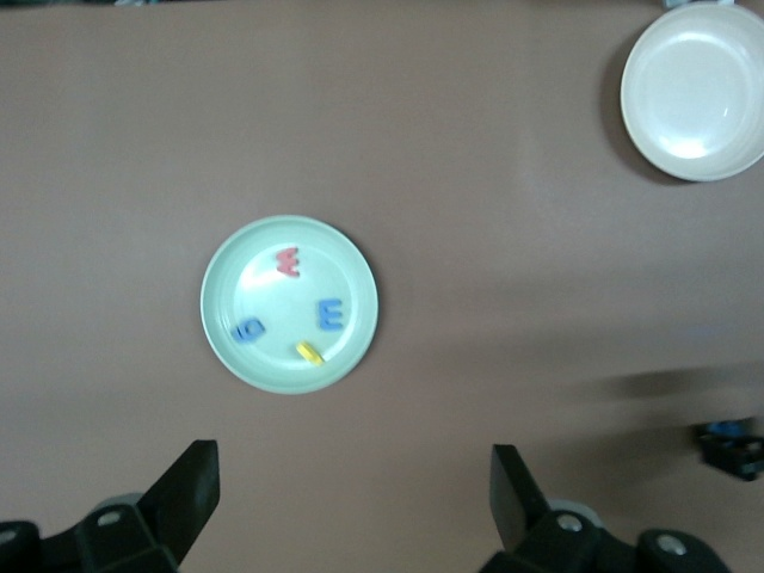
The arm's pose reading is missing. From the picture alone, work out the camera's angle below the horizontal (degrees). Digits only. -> 87
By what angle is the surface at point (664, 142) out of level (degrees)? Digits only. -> 13
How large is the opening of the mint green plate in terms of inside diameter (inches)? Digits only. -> 8
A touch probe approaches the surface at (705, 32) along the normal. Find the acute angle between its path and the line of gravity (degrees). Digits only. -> 17
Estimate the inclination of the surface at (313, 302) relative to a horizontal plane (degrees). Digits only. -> 4
